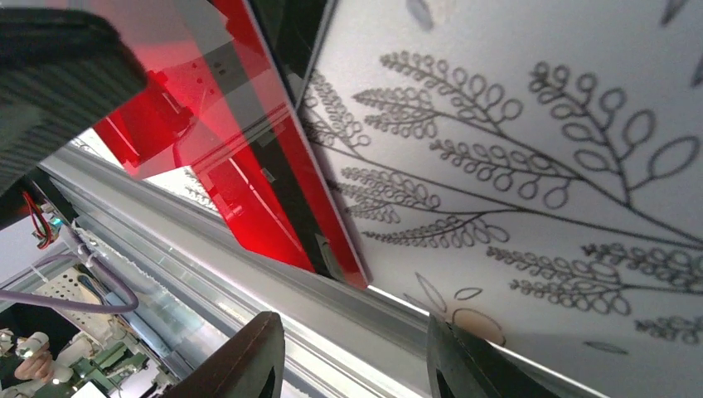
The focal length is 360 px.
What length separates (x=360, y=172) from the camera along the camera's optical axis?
6.2 centimetres

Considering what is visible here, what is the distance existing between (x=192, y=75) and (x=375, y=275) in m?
0.06

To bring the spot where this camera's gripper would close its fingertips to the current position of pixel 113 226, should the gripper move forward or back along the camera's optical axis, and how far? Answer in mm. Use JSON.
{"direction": "forward", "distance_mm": 148}

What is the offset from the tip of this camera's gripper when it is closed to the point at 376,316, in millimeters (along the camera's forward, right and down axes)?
(14, 5, 1)

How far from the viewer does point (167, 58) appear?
0.251 ft

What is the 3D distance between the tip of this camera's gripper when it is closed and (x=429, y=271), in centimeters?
3.7

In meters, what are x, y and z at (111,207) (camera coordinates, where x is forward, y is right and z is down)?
(0.210, -0.144, 0.003)

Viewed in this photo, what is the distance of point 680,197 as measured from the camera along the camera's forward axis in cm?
3.6

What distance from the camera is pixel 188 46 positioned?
7.0cm

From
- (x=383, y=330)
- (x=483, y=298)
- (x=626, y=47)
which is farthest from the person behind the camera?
(x=383, y=330)

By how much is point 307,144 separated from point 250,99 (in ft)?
0.05

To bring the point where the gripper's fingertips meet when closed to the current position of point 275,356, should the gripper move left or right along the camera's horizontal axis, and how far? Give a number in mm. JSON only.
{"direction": "left", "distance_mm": 21}

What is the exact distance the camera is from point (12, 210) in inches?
13.13

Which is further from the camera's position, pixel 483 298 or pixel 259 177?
pixel 259 177

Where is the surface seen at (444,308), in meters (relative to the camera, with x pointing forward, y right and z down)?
(0.071, 0.018, 0.021)

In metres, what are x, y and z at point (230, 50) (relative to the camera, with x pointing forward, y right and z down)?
(0.063, -0.022, -0.027)

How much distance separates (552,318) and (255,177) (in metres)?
0.07

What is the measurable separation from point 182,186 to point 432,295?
93 mm

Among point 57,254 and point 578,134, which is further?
point 57,254

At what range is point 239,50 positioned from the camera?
0.202 ft

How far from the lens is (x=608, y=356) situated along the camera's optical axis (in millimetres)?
53

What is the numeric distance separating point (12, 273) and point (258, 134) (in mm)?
760

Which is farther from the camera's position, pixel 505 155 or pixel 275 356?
pixel 275 356

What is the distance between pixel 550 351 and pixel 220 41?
7.9 cm

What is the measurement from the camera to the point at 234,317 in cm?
18.0

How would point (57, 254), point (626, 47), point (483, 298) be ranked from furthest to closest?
point (57, 254)
point (483, 298)
point (626, 47)

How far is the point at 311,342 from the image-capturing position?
12.6 cm
